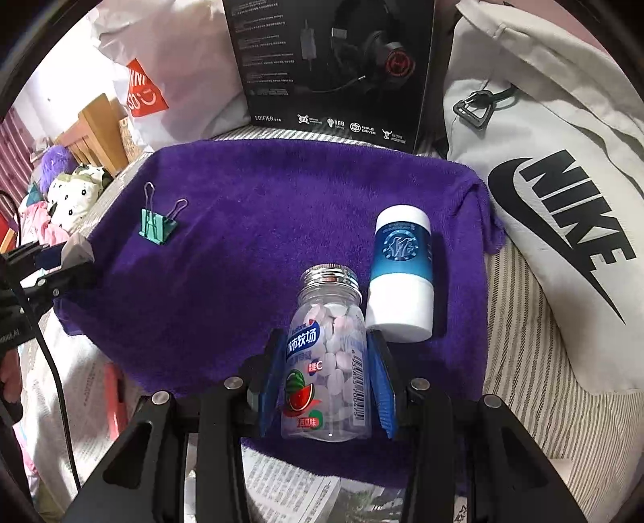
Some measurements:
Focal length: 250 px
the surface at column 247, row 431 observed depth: 6.2 centimetres
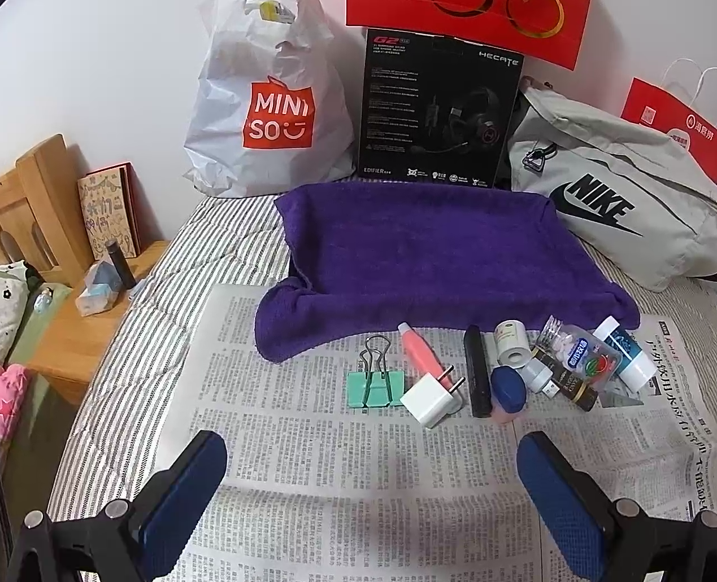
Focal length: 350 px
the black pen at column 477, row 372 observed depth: 24.4 centimetres
